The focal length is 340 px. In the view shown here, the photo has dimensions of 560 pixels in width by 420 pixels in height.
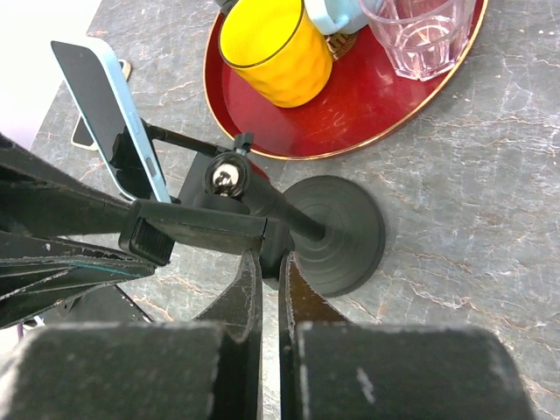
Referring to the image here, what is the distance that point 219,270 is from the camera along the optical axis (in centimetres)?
37.2

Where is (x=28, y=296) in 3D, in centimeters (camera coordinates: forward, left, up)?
(16.4, 12.1, -4.1)

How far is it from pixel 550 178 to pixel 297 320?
0.873 ft

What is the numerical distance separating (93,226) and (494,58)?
33.1cm

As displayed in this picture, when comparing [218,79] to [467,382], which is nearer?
[467,382]

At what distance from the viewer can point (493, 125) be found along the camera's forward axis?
0.276 m

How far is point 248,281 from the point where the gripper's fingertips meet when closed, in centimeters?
4.4

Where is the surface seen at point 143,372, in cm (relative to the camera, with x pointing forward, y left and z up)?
(3.2, 1.3, -1.5)

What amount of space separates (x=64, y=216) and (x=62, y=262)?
34 mm

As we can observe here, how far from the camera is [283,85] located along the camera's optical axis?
1.053ft

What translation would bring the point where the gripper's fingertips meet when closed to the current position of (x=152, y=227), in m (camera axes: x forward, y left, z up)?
(0.015, 0.058, 0.012)

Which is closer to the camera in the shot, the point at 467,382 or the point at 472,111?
the point at 467,382

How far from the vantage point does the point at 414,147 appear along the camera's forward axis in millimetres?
302

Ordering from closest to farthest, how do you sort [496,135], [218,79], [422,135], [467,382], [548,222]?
[467,382] → [548,222] → [496,135] → [422,135] → [218,79]

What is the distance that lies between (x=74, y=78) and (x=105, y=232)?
0.150 metres

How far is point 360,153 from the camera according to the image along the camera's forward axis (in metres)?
0.325

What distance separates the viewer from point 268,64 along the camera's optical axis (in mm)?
291

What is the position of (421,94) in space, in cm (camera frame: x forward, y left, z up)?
(30.5, -12.8, 10.5)

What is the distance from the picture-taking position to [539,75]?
26.8 centimetres

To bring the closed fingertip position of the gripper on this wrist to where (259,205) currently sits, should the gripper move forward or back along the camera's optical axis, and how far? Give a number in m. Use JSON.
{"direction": "forward", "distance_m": 0.040}

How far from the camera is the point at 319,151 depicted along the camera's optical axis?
0.340m

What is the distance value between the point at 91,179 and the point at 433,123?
481mm

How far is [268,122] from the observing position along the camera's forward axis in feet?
1.247

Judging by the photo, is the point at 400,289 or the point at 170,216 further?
the point at 400,289

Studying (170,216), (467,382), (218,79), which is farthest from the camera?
(218,79)

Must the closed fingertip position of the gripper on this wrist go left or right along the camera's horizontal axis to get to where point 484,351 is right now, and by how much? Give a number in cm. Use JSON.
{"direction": "right", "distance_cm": 2.2}

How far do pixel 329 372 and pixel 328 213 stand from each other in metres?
0.283
